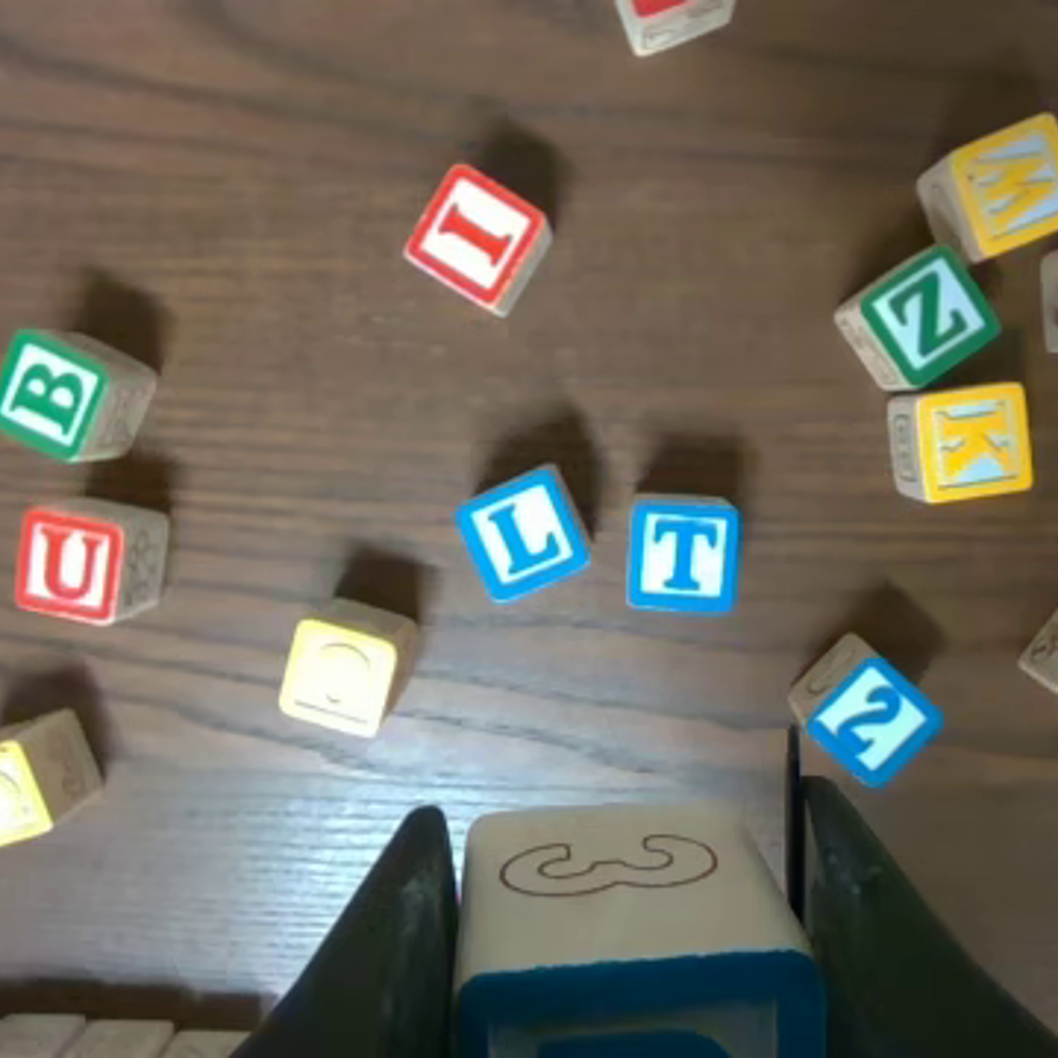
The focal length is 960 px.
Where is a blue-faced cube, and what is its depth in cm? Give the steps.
Location: (521, 527)
Edge pixels: (471, 558), (574, 514)
Size in the image = √((574 − 471)² + (558 − 514)²) = 112 px
Real size ≈ 3.2 cm
Distance from the camera = focal length × real size / size in the image = 960 × 3.2 / 112 = 27.4 cm
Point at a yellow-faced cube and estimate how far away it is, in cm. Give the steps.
Location: (351, 650)
Edge pixels: (330, 728), (365, 607)
Size in the image = √((365 − 330)² + (728 − 607)²) = 126 px
Real size ≈ 3.7 cm
Distance from the camera = focal length × real size / size in the image = 960 × 3.7 / 126 = 28.2 cm
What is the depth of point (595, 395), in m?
0.295
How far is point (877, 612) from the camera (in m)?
0.301
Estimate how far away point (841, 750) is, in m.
0.276
